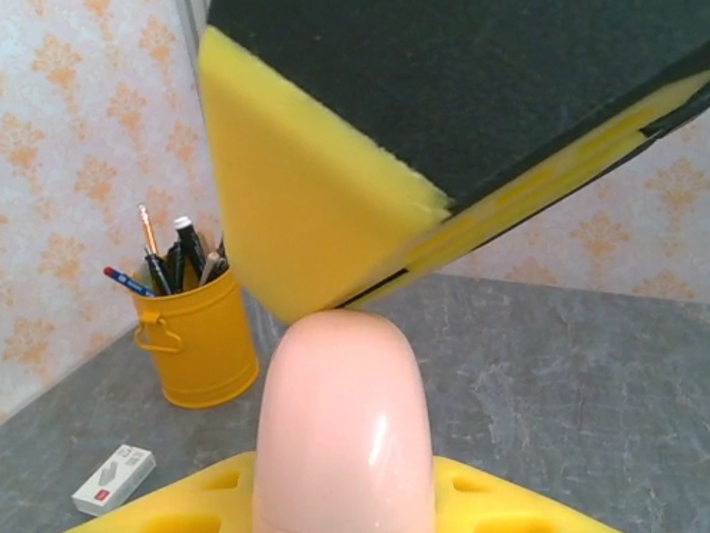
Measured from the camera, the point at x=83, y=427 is 48.6 centimeters away.
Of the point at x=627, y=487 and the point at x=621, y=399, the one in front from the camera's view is the point at x=627, y=487.
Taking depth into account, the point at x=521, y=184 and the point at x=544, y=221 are 61.6 centimeters apart.
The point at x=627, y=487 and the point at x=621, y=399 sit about 9.1 centimeters from each other.
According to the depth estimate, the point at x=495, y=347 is 52.2 centimeters from the camera.
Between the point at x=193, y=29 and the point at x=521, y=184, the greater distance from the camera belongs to the point at x=193, y=29.
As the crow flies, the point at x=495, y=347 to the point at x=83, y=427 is 37.8 centimeters.
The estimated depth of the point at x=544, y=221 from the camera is 64.4 centimeters.
